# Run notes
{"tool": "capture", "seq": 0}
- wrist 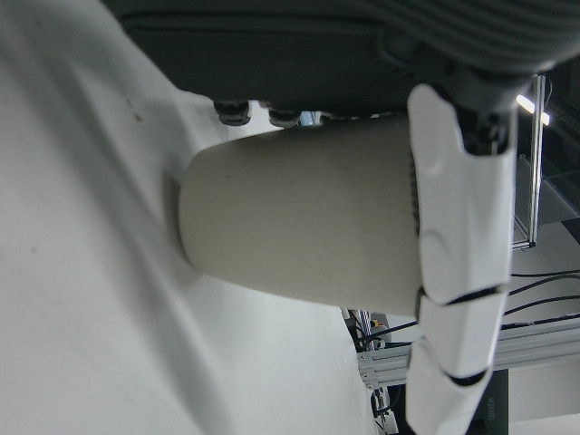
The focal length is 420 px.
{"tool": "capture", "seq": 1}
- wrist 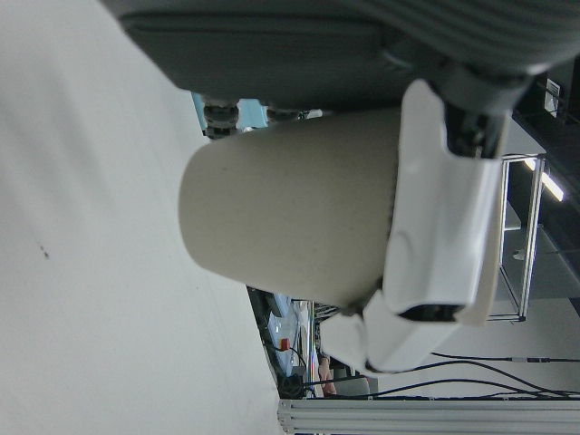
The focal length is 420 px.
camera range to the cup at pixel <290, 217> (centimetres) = 11
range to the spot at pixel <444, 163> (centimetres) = 7
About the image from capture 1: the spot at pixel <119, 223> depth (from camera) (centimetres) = 37
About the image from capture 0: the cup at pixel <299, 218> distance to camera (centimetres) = 12
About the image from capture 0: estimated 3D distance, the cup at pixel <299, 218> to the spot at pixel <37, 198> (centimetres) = 7
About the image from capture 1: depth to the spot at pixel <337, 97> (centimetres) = 10
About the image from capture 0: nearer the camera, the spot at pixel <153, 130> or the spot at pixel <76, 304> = spot at pixel <76, 304>
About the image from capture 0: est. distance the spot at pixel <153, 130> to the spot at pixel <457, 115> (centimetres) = 12
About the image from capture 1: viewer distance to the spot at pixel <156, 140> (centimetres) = 45
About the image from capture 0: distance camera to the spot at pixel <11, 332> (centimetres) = 8
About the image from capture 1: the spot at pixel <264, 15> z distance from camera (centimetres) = 7
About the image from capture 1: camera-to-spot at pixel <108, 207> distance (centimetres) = 36
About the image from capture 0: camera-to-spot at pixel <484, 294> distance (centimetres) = 8
